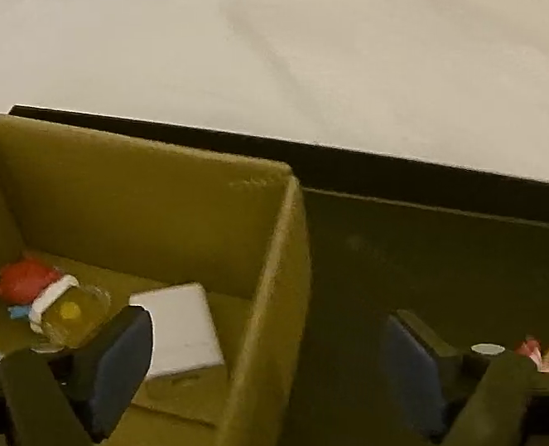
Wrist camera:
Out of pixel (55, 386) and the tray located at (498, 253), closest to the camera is pixel (55, 386).
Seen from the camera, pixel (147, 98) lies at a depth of 41.2cm.
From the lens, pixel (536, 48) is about 47.4cm away.
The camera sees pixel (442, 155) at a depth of 38.5cm.
